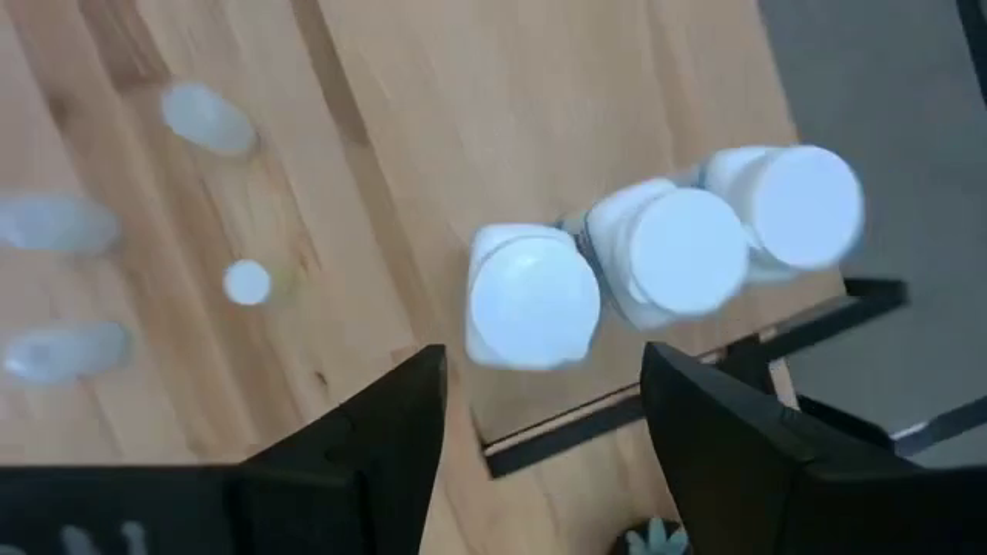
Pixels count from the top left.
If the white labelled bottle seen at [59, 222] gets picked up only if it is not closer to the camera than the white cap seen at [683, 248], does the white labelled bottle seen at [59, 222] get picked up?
yes
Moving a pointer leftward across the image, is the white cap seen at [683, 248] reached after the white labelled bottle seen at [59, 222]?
no
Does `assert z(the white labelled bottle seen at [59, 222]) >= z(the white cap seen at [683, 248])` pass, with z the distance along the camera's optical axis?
yes
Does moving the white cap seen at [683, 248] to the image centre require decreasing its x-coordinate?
yes
